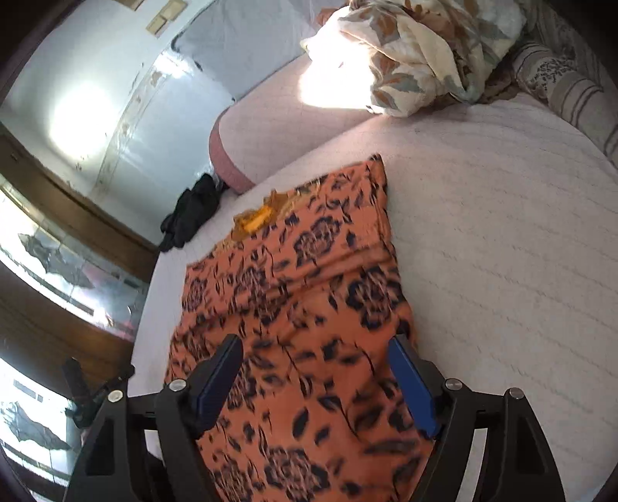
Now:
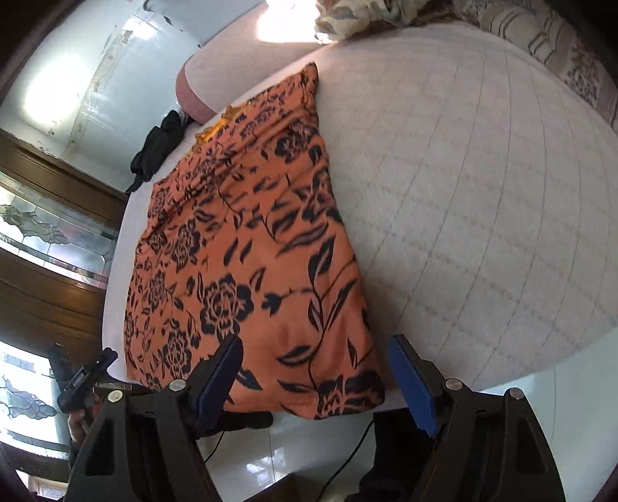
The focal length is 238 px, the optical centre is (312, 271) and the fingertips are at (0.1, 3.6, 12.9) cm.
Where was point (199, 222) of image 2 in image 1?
[253, 366]
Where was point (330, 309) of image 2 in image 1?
out of view
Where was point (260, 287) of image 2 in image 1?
[339, 474]
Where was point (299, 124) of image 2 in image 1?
[379, 275]
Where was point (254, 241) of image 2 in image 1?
[332, 428]
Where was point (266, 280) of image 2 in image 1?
[346, 471]
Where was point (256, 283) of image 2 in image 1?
[334, 469]
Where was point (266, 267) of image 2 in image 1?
[346, 459]
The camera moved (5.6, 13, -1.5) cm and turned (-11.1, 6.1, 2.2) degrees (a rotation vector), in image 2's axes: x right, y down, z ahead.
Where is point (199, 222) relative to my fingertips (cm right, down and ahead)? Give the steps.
Same point in image 1: (253, 366)
Lens distortion: too large to triangulate
Estimated depth ≈ 28.4 cm
Right of the camera ≈ -15.1 cm
Down from the camera ≈ -6.4 cm
Offset = (right, down, depth) - fingertips = (-15.1, -6.4, 28.4) - (0.1, 3.6, 12.9) = (-15.2, -10.0, 15.5) cm
Between the fingers? no
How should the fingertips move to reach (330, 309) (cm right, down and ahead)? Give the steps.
Same point in image 1: out of view, so can't triangulate
Estimated depth ≈ 16.1 cm
Right of the camera = (x - centre x) * depth / focal length = (330 - 312) * 16.1 / 238 = 1.2 cm
Down from the camera = (y - centre y) * depth / focal length = (309 - 271) * 16.1 / 238 = 2.6 cm
Offset = (right, down, depth) - fingertips = (1.2, 2.6, 16.1) - (0.1, 3.6, 12.9) = (1.1, -1.0, 3.2) cm
Between the fingers? no
